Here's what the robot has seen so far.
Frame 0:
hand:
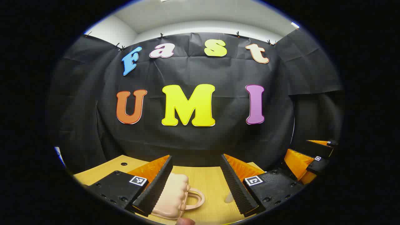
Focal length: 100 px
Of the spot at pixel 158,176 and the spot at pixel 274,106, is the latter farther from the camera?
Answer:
Yes.
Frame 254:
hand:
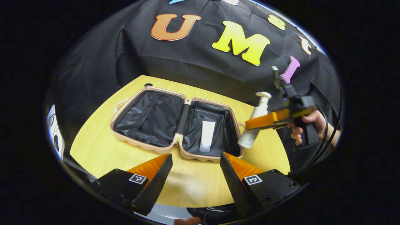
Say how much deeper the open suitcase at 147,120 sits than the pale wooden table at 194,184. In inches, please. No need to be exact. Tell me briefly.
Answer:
About 3 inches further away.
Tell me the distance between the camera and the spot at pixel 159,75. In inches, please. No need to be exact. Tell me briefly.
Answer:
24 inches or so.
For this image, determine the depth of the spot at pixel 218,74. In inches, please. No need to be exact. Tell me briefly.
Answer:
It's about 24 inches away.
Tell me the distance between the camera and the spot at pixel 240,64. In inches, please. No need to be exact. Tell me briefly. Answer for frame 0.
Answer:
I'd say 22 inches.
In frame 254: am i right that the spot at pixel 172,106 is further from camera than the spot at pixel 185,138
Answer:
Yes.
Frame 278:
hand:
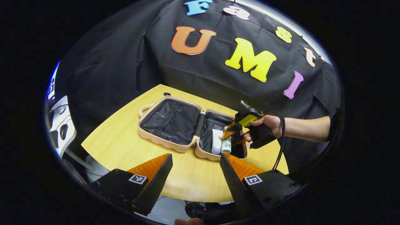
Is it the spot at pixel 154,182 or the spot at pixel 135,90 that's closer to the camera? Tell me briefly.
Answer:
The spot at pixel 154,182 is the nearer one.
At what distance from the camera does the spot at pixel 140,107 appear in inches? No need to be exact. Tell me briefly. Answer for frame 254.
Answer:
It's roughly 12 inches from the lens.
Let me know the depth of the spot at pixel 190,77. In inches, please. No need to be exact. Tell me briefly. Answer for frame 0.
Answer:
About 22 inches.
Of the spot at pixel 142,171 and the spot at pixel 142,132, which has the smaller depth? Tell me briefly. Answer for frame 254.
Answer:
The closer one is the spot at pixel 142,171.
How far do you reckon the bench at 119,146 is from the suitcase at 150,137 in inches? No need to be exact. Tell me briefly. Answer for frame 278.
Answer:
I'd say 5 inches.
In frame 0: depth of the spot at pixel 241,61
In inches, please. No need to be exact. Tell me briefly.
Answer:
About 22 inches.
